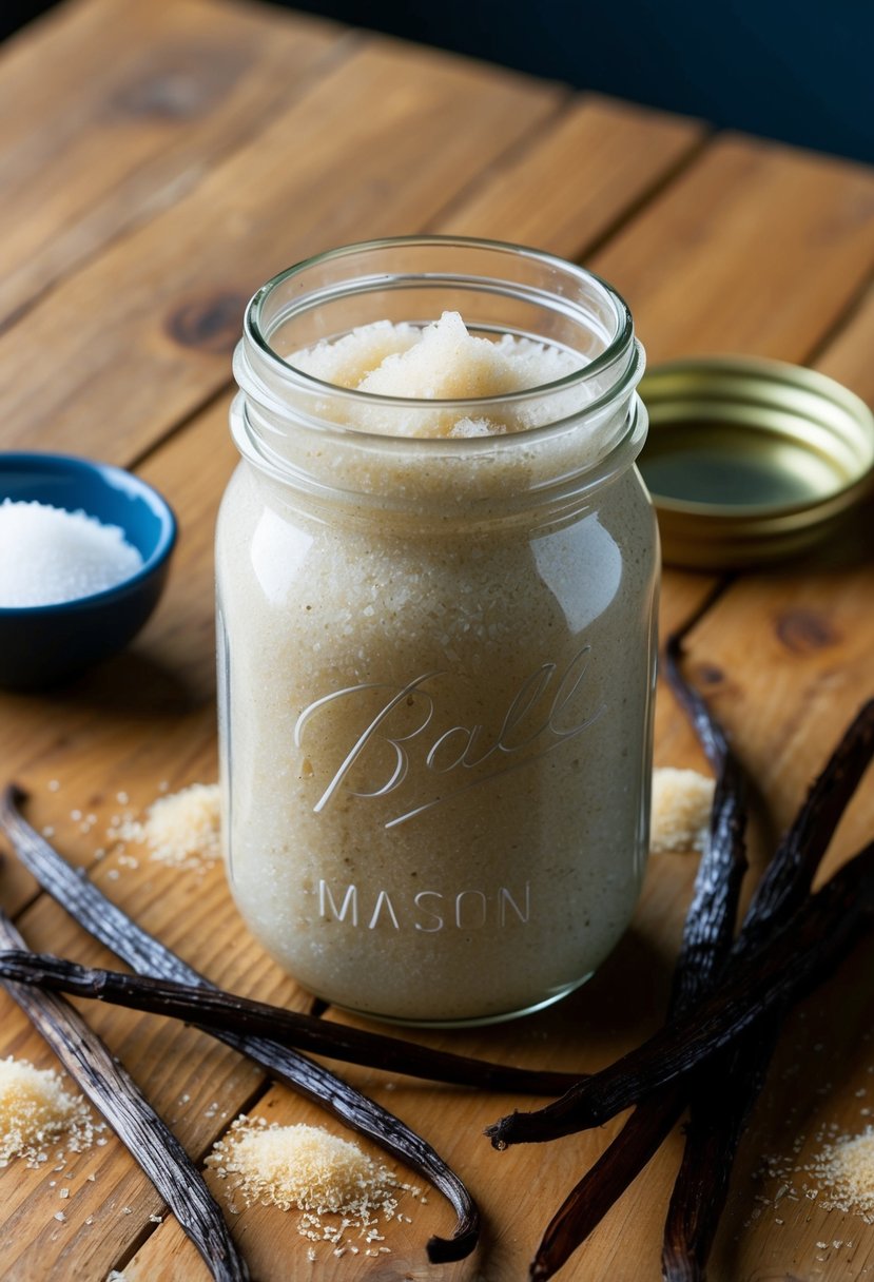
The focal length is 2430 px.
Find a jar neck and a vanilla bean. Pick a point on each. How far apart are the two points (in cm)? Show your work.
Jar neck: at (397, 426), depth ~ 42.0 cm
Vanilla bean: at (809, 832), depth ~ 50.0 cm
Offset across the image ~ 11.3 cm
Depth offset = 50.0 - 42.0 = 8.0 cm
Distance = sqrt(offset across the image**2 + depth offset**2) = sqrt(11.3**2 + 8.0**2) = 13.8 cm
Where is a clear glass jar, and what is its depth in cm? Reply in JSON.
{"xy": [434, 647], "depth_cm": 42.3}
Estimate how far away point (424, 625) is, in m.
0.42
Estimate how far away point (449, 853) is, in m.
0.44
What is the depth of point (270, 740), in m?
0.45
